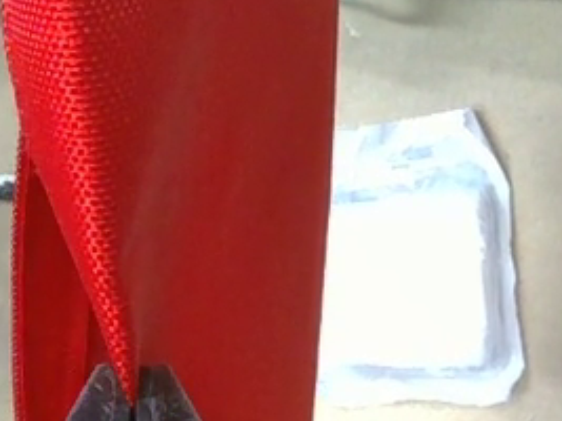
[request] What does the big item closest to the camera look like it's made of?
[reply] Woven fabric or mesh
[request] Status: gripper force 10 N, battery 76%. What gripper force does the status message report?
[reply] 10 N
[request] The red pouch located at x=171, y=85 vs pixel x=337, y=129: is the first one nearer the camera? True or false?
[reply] true
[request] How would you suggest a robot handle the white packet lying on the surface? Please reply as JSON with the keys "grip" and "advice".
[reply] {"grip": "gentle pinch on an edge", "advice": "Lift it slowly and avoid squeezing hard, as the wrapping looks thin and could tear."}
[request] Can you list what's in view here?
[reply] Red fabric item, white packet, dark gripper tips, beige surface
